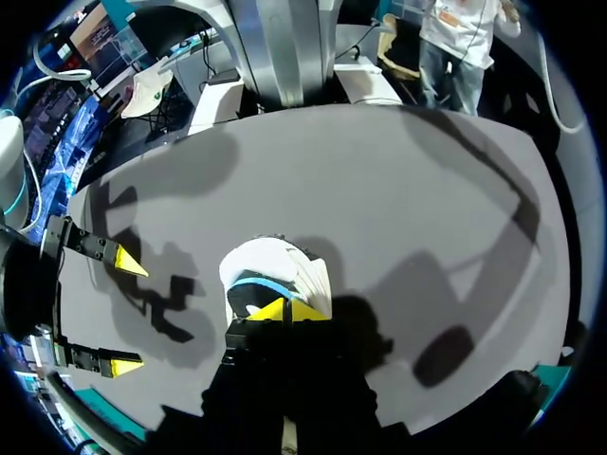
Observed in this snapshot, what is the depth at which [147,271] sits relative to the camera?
0.808 ft

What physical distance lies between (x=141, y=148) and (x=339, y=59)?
190.8cm

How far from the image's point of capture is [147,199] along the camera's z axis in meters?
0.29

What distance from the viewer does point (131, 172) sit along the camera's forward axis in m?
0.32

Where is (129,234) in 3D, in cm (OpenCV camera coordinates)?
(-30.6, 1.4, 27.2)

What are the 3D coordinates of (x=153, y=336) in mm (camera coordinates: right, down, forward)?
(-220, 167, 214)

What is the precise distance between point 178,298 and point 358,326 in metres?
0.23

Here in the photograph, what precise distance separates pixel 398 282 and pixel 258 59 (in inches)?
25.32

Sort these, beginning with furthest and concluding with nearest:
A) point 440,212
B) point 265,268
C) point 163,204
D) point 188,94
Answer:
point 188,94
point 163,204
point 440,212
point 265,268

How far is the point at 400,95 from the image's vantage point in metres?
1.20

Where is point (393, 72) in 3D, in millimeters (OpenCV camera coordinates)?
(732, -1178, 1059)

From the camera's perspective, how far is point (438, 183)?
0.23m

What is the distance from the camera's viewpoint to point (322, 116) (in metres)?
0.29

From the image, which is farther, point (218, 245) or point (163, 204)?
point (163, 204)

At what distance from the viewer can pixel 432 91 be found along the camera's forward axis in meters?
0.67

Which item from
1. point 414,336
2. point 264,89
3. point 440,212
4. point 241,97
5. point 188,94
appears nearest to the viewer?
point 414,336

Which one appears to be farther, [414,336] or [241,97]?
[241,97]

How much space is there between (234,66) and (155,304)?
1.04m

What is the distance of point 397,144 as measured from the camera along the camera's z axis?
261 millimetres

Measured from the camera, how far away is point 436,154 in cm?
24.9

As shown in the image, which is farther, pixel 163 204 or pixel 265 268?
pixel 163 204

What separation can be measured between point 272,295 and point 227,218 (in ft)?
0.57

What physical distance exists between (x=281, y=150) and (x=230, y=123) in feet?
0.41
